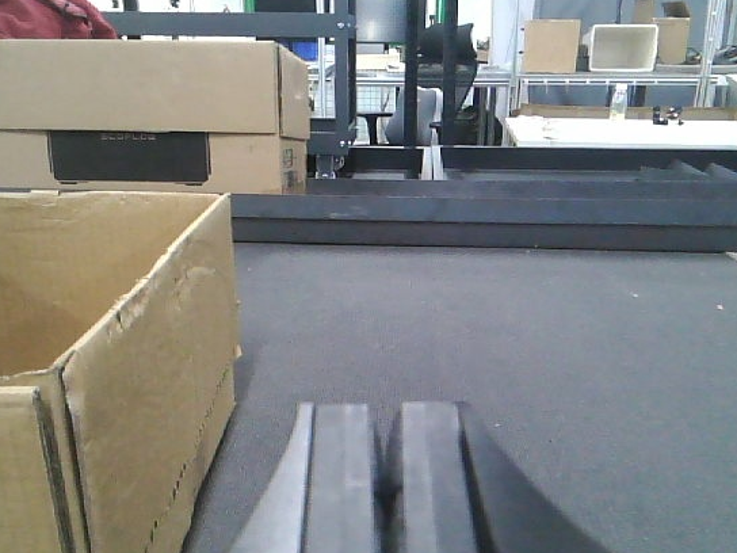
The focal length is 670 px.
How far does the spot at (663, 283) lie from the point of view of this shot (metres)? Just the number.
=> 0.858
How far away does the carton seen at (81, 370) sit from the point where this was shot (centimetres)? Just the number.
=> 28.1
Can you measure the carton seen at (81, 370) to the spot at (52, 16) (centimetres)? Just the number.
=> 94.2
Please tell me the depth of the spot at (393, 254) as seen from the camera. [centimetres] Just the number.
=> 97.6
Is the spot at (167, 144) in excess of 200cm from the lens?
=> no
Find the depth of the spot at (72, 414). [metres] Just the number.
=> 0.279
